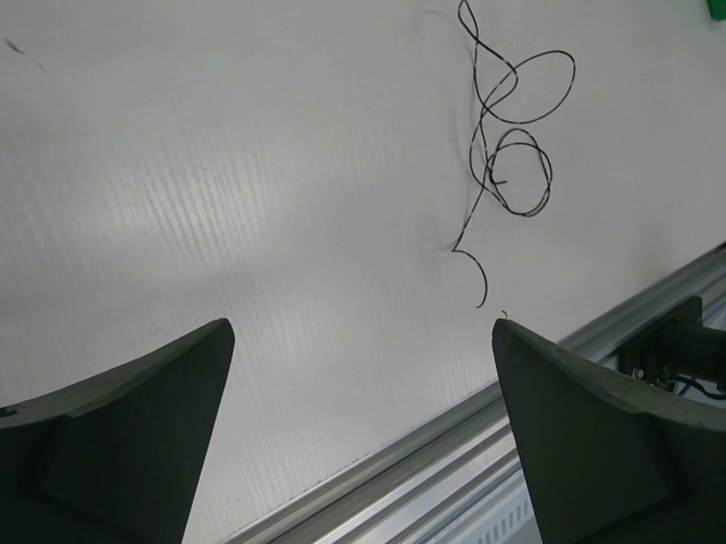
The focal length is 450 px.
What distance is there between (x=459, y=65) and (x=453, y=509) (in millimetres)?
355

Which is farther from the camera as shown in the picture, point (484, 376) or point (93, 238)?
point (484, 376)

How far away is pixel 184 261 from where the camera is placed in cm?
23.1

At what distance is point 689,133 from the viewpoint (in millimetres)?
495

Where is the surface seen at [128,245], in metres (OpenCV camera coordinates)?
(-0.108, -0.019, 0.216)

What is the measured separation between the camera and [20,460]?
61mm

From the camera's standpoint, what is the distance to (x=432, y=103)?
301 mm

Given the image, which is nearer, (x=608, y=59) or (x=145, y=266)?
(x=145, y=266)

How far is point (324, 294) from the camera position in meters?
0.277

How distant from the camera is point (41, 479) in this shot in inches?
2.54

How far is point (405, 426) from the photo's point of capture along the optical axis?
0.331 m

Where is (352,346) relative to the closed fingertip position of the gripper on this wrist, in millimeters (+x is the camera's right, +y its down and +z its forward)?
(4, 24, 144)

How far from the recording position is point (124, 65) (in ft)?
0.673

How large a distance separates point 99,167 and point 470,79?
9.92 inches

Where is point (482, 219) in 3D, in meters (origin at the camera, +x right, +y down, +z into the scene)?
(0.105, -0.051, 0.342)

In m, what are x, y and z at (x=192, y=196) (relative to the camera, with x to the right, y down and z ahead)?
(-0.081, -0.046, 0.228)

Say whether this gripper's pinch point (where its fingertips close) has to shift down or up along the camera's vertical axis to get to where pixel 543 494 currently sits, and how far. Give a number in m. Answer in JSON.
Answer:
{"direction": "down", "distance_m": 0.034}

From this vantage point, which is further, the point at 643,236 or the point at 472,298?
the point at 643,236

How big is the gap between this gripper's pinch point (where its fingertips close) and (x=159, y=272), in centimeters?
12.3

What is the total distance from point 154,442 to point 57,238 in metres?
0.148

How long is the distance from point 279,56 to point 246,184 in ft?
0.243

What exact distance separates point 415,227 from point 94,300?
200mm

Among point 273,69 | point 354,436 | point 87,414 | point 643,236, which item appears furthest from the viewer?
point 643,236

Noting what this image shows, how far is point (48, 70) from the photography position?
0.191 metres

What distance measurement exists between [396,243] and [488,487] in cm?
24.8

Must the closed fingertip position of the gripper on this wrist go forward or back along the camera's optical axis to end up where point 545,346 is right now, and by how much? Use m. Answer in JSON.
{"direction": "back", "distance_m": 0.038}

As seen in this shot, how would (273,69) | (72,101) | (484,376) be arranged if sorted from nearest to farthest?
(72,101)
(273,69)
(484,376)
